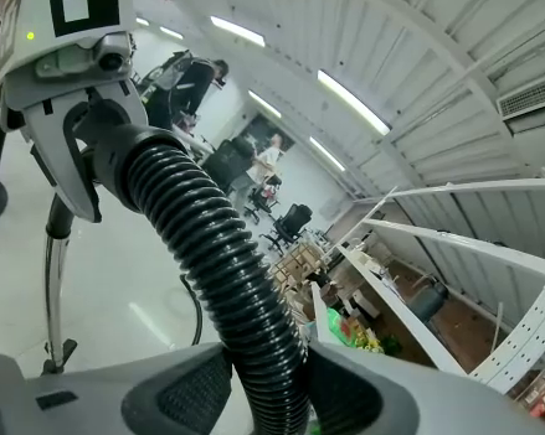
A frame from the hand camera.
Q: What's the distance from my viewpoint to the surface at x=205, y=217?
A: Roughly 9.3 centimetres.
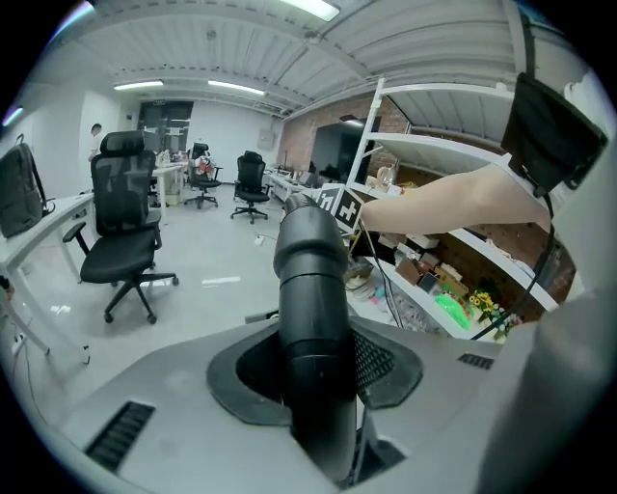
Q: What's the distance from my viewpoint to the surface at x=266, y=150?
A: Roughly 443.9 centimetres.
